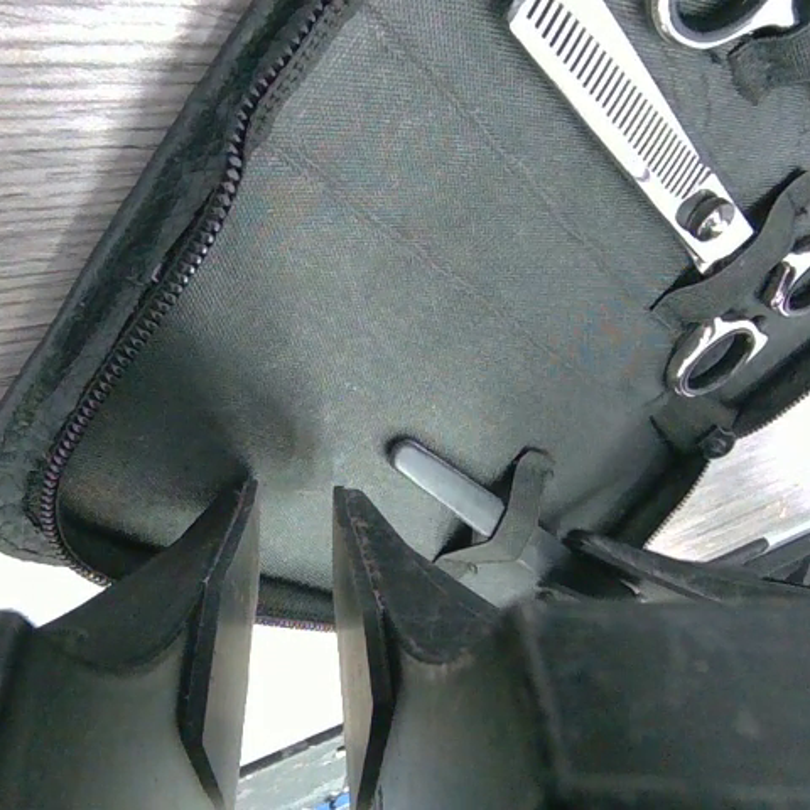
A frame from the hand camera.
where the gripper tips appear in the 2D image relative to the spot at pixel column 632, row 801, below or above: Above.
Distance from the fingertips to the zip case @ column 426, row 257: 55 mm.
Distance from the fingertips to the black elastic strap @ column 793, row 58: 121 mm.
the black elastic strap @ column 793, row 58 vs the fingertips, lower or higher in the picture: Higher.
